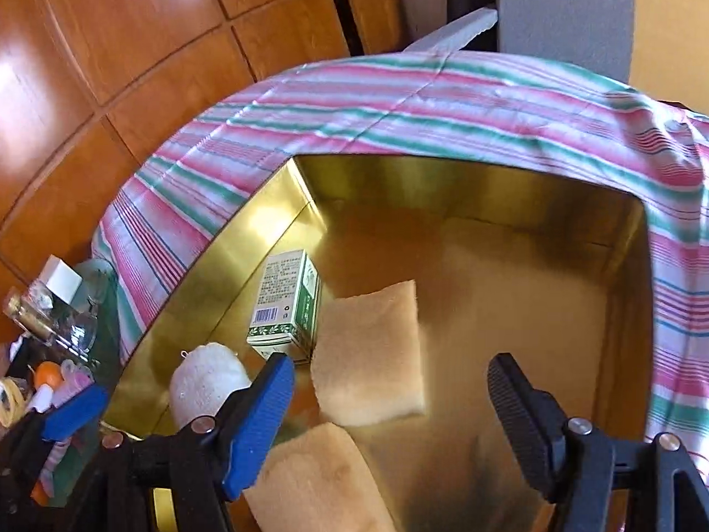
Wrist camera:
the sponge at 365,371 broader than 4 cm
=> Yes
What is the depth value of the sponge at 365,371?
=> ~6.0 in
